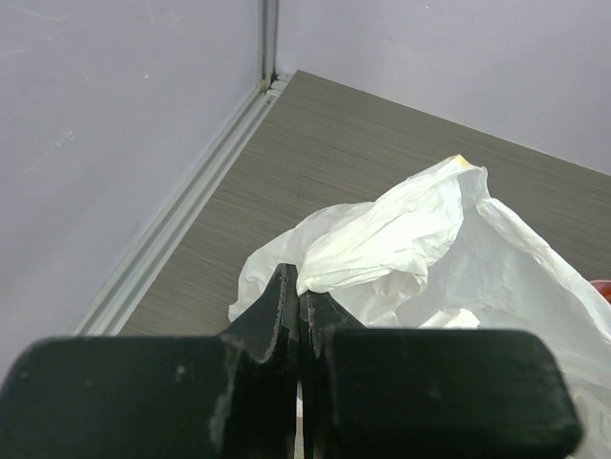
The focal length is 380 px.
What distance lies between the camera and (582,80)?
21.72 inches

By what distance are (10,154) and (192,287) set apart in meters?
0.227

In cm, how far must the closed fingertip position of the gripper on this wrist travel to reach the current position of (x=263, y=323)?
6.1

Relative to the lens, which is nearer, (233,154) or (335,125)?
(233,154)

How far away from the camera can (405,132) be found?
0.645 m

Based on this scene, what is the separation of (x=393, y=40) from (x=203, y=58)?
30.7 cm

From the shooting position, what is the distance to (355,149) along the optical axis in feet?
2.009

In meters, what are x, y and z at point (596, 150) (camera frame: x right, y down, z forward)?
(0.485, -0.136, 0.621)

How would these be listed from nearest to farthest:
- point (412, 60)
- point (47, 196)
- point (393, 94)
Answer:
point (47, 196), point (412, 60), point (393, 94)

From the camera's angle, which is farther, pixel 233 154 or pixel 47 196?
pixel 233 154

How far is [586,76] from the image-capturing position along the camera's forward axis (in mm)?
544

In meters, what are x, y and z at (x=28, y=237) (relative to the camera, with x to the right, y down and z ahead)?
(-0.269, 0.006, 0.359)

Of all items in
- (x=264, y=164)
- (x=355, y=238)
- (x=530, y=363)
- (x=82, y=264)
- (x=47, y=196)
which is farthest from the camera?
(x=264, y=164)

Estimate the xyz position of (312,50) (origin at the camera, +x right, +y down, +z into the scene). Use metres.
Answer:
(0.011, -0.326, 0.671)

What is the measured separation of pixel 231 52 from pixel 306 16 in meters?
0.150

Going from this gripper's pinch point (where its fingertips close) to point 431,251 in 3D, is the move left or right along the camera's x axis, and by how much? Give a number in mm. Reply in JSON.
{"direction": "right", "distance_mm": 45}

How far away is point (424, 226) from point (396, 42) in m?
0.581

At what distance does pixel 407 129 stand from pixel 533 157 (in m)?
0.224

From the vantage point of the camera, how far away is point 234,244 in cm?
49.7

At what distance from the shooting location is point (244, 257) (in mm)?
488

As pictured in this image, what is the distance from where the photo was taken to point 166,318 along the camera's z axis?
1.429ft

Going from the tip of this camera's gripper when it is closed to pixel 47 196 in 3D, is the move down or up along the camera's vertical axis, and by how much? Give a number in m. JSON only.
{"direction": "up", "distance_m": 0.052}

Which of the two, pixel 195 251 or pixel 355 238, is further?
pixel 195 251

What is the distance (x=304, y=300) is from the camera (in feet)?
0.351

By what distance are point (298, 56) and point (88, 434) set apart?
0.743 m

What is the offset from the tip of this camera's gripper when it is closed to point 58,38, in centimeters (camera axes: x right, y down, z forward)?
(-20.6, -18.1, 16.4)

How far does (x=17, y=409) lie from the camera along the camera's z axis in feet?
0.100
